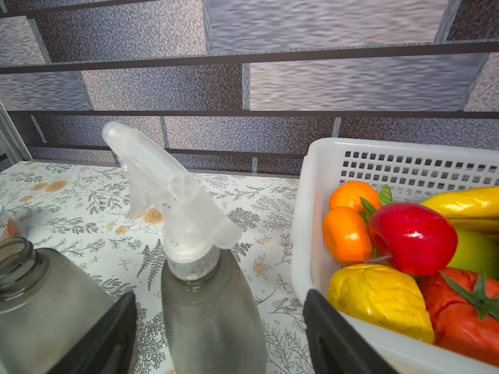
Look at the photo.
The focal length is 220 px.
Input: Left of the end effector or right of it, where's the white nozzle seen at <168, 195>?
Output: Left
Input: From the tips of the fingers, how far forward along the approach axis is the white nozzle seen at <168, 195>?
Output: 2.8 cm
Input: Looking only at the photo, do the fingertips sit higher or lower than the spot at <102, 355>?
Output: Higher
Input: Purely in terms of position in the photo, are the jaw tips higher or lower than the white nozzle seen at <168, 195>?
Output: Lower
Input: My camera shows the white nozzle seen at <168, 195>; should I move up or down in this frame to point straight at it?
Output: Up
